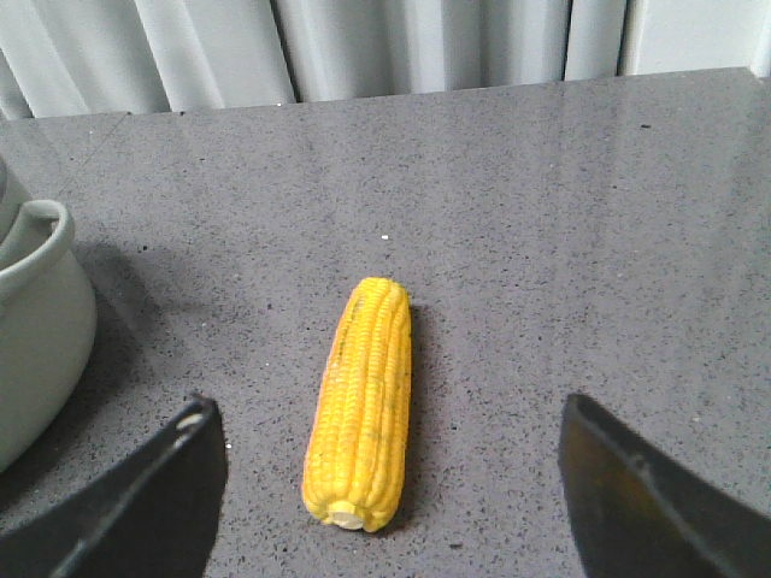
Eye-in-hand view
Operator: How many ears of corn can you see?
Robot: Just one.
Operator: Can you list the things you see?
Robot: I see a yellow ear of corn, a grey speckled surface, part of a rounded grey-green object, a white panelled backdrop and my two dark gripper fingers.
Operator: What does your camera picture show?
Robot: It shows an ear of corn lying on a speckled grey surface between my gripper fingers, with a rounded grey-green object at the left edge.
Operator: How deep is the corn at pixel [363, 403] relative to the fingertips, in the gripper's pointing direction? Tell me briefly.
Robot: Still 16.1 cm.
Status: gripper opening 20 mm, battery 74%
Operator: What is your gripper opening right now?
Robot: It's 20 mm.
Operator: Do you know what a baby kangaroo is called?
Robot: A joey.
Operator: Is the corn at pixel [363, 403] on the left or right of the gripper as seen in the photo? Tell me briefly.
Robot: Confirmed: left.
